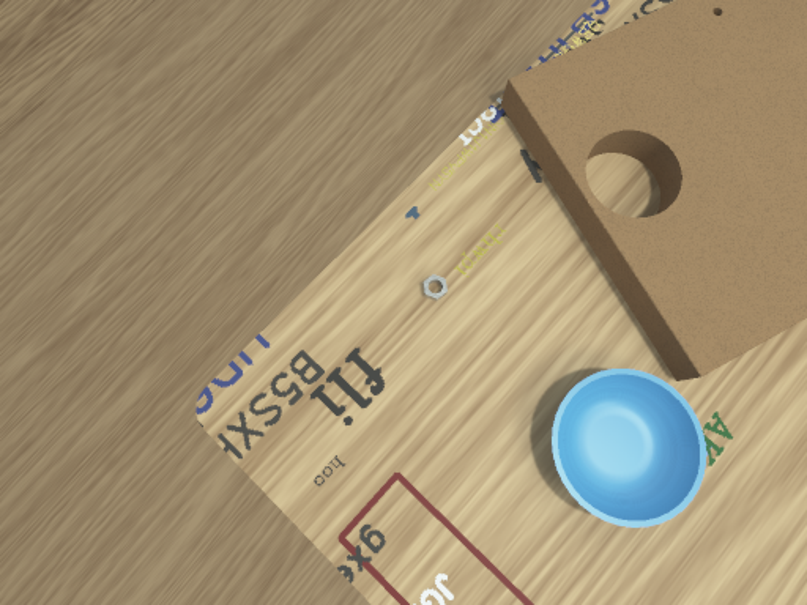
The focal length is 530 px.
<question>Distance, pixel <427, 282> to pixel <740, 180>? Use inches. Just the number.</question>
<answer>7.3</answer>
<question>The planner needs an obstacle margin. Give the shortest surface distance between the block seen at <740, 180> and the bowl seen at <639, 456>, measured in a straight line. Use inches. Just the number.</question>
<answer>0.5</answer>
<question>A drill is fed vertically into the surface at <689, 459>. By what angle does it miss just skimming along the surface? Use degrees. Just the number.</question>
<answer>28</answer>
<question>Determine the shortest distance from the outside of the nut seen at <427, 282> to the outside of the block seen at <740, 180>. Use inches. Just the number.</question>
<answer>3.5</answer>
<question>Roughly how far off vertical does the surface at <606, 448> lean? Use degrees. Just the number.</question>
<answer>90</answer>
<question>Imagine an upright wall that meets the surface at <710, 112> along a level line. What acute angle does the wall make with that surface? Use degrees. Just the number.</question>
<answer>90</answer>
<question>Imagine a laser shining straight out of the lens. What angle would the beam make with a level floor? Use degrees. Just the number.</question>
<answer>77</answer>
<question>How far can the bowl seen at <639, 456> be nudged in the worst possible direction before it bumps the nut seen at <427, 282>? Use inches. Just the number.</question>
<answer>3.3</answer>
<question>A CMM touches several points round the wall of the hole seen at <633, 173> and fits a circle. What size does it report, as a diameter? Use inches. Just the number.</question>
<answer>2.1</answer>
